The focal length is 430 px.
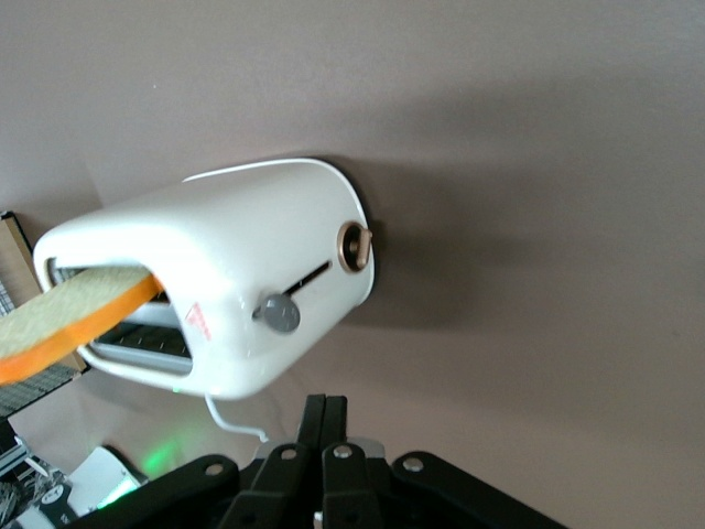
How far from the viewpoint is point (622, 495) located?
336 mm

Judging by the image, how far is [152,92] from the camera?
41.5cm

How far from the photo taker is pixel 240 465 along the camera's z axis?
64.3 cm

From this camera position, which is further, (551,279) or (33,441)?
(33,441)

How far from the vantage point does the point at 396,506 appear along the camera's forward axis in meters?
0.098

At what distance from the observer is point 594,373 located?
0.308 metres

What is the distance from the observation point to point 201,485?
0.096 m

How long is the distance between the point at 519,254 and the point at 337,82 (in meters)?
0.183

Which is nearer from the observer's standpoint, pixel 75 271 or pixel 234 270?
pixel 234 270

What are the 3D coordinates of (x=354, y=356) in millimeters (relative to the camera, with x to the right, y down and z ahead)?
(-3, 91, 423)

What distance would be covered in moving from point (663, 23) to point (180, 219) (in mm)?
277

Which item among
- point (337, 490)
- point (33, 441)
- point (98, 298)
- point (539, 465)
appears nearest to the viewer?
point (337, 490)

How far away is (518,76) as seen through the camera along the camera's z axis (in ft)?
0.845

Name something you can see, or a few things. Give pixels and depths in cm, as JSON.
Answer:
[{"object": "toaster", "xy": [220, 277], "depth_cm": 22.6}, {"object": "ringed round dial", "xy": [354, 247], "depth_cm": 31.4}]

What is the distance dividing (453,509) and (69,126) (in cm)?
59.7

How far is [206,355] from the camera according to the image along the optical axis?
252 millimetres

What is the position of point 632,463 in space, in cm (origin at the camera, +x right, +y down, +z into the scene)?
(21.0, 15.1, 32.1)

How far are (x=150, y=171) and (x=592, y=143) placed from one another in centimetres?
42.6
